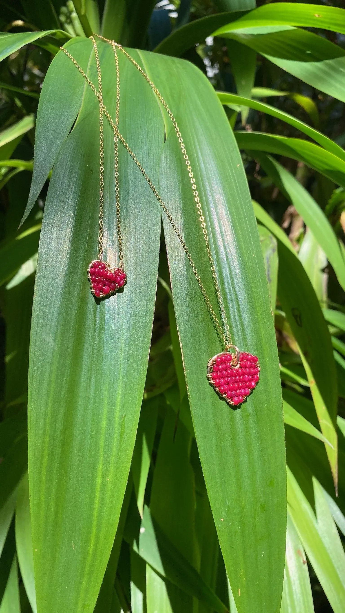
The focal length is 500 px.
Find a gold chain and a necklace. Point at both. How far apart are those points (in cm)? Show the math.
Gold chain: at (116, 132), depth ≈ 19.3 cm
Necklace: at (109, 279), depth ≈ 17.1 cm
Difference across the image ≈ 5.8 cm
Depth difference = 19.3 − 17.1 = 2.2 cm
Total distance = √(difference across the image² + depth difference²) = √(5.8² + 2.2²) = 6.2 cm
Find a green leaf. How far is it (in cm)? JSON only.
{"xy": [307, 334], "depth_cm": 28.9}
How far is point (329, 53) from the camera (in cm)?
26.3
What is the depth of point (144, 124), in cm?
19.9
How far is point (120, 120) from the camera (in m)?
0.20
